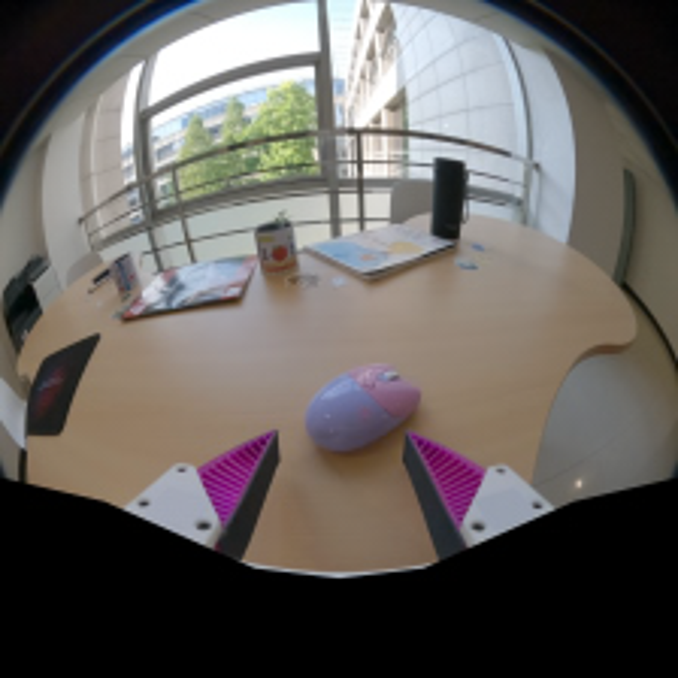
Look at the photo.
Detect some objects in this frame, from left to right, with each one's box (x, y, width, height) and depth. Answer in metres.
1. white printed mug: [109, 254, 30, 46], 0.479 m
2. glossy magazine: [121, 254, 136, 67], 0.454 m
3. white printed mug: [254, 221, 43, 51], 0.435 m
4. purple pink computer mouse: [306, 363, 115, 88], 0.192 m
5. light blue book: [306, 224, 151, 54], 0.504 m
6. grey chair: [390, 179, 43, 45], 1.191 m
7. black cylindrical speaker: [430, 157, 36, 82], 0.501 m

